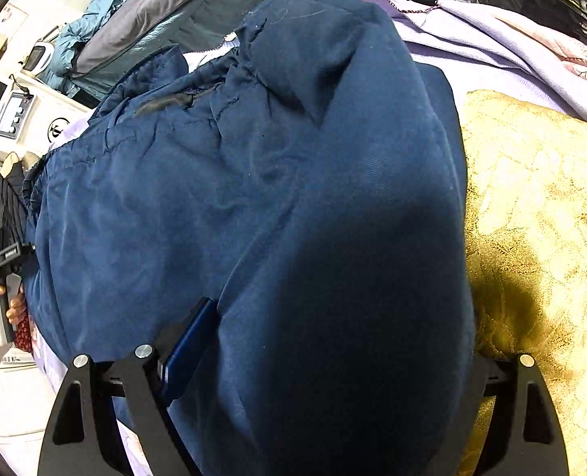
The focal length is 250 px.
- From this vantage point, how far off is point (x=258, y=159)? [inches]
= 4.6
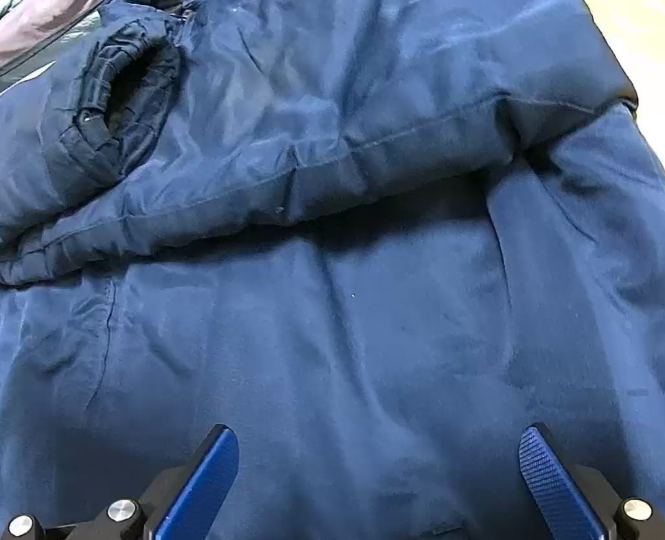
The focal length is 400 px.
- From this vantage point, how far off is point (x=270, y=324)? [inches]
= 6.7
